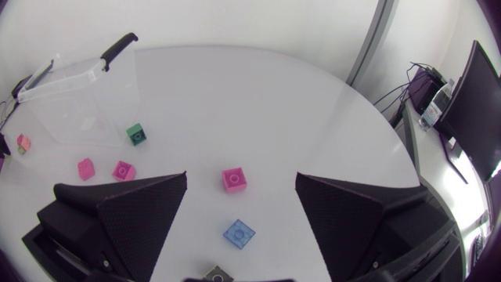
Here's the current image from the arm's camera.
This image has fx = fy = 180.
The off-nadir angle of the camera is 40 deg.
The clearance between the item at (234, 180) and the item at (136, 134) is 16.7 centimeters.
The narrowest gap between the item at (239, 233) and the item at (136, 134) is 22.6 centimeters.
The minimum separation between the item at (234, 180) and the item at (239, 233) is 4.9 centimeters.
